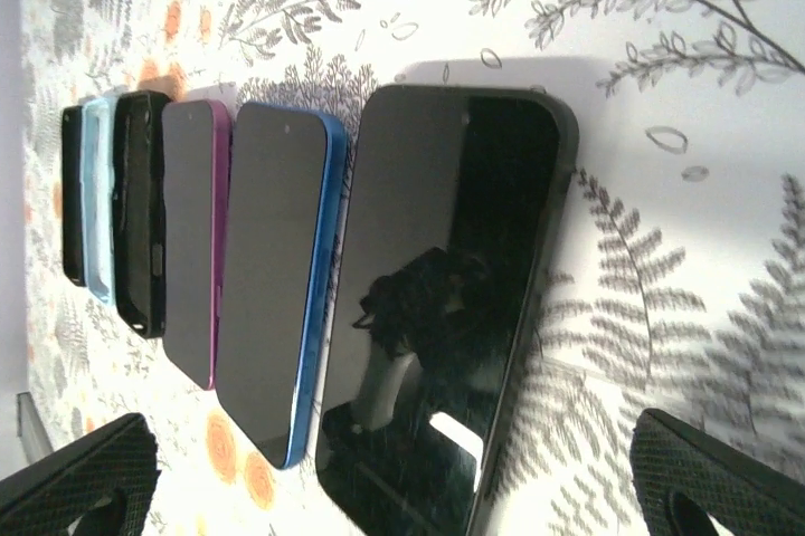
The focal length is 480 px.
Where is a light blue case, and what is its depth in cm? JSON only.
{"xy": [97, 178], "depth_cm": 35.3}
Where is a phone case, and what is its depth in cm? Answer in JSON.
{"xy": [136, 133], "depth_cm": 29.6}
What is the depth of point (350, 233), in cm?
16.2
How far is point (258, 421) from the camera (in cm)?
21.1
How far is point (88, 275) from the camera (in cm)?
38.1
